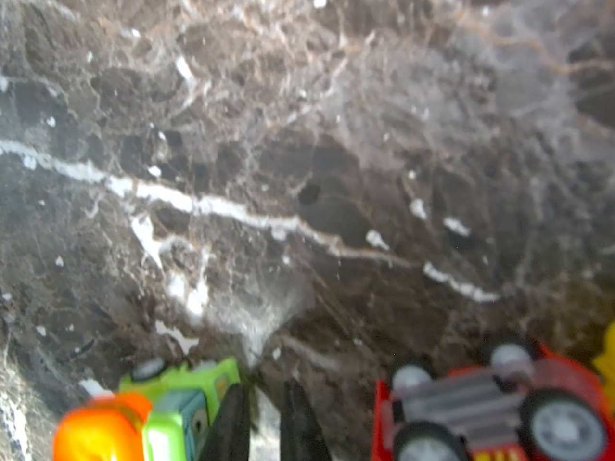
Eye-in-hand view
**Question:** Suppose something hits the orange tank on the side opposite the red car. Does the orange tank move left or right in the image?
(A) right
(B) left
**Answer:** A

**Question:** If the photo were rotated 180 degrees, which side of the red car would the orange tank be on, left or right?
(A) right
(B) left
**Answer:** A

